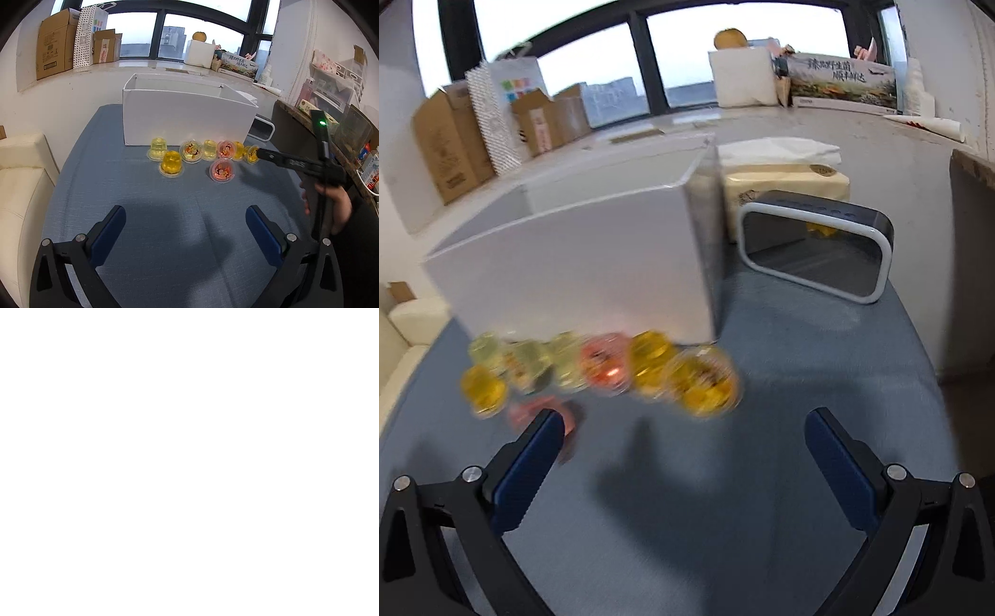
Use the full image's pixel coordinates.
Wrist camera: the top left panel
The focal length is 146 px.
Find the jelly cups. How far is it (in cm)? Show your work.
Location: (221, 170)
Opposite edges: (209, 175), (232, 167)
Size in pixels = sqrt((232 - 209)**2 + (175 - 167)**2) = 24 px
Actual size ~ 4.4 cm
Depth = focal length * actual size / size in pixels = 146 * 4.4 / 24 = 26.8 cm
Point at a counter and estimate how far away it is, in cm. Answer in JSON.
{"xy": [147, 204], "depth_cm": 19.9}
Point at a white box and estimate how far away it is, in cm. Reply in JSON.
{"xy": [184, 118], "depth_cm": 27.1}
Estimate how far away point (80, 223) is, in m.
0.148
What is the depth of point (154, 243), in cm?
15.9
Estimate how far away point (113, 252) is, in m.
0.137
